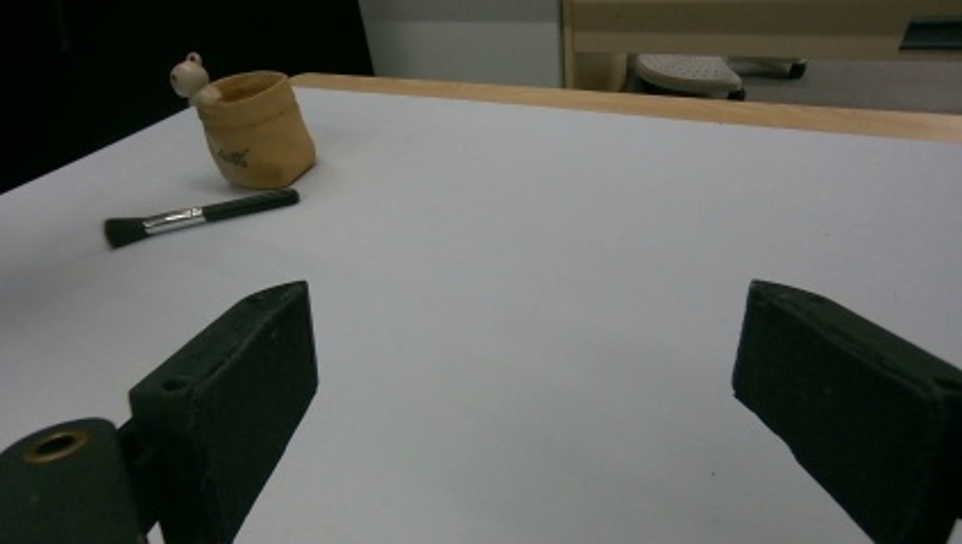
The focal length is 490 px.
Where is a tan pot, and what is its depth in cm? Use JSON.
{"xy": [259, 139], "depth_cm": 38.3}
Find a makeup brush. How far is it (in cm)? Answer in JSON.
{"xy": [125, 230], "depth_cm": 37.2}
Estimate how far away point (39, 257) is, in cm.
38.1
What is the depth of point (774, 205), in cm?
30.5
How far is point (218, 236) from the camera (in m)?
0.37
